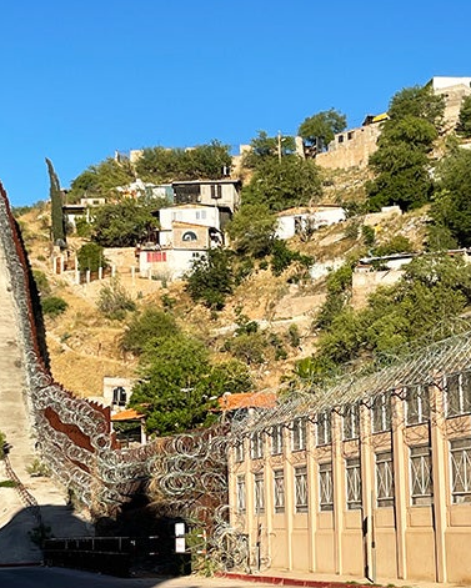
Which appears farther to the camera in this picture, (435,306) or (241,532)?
(435,306)

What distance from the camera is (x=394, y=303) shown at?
75.8m

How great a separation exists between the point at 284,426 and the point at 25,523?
65.8 feet

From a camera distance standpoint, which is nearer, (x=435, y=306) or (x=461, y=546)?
(x=461, y=546)

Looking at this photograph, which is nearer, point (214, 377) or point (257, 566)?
point (257, 566)

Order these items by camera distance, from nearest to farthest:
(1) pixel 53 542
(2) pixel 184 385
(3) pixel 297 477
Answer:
(3) pixel 297 477
(1) pixel 53 542
(2) pixel 184 385

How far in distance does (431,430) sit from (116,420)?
46371 mm

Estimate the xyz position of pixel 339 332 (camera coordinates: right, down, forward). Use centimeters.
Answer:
(647, 242, 7256)

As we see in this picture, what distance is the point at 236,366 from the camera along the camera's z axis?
7584 cm

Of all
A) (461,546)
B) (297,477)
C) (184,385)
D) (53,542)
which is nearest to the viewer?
(461,546)

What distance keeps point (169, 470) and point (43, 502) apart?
1756 centimetres

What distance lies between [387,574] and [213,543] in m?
10.8

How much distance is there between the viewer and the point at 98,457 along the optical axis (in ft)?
160

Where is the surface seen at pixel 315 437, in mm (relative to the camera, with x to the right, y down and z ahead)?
(2375, 4268, 34537)

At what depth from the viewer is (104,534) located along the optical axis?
46.7 m

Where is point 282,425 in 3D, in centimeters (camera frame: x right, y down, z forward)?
(150, 414, 3669)

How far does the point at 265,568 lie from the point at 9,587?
11.5 metres

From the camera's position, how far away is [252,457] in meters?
40.1

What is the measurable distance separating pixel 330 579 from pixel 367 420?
14.9ft

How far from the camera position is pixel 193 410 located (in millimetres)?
67388

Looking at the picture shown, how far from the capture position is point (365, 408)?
30.9 m

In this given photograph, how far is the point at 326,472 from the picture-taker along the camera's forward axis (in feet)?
111

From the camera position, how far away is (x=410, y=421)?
28.5 meters
